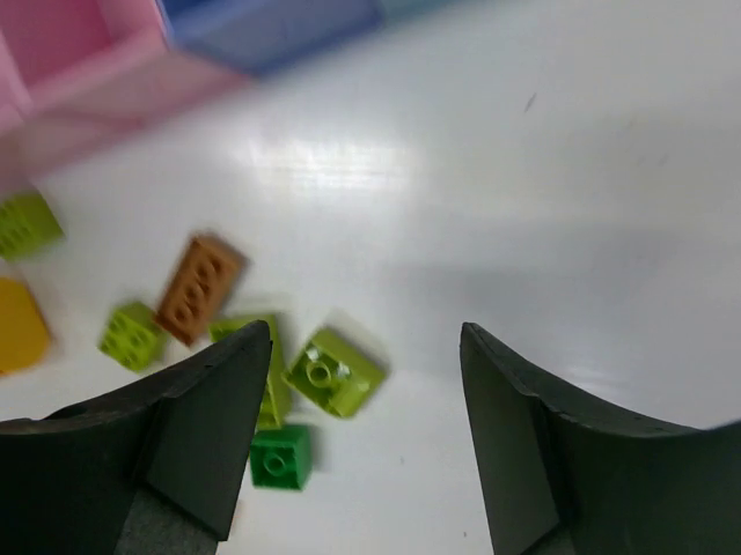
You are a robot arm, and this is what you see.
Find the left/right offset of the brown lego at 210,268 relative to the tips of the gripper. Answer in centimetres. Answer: Left 9.3 centimetres
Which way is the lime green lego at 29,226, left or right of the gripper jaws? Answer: Left
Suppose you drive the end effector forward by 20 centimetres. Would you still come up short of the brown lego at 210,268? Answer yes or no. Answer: No
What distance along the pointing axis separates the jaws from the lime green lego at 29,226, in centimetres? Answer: 11.1 centimetres
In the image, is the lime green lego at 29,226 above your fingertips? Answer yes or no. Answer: Yes
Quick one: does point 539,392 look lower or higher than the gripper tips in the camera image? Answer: Lower
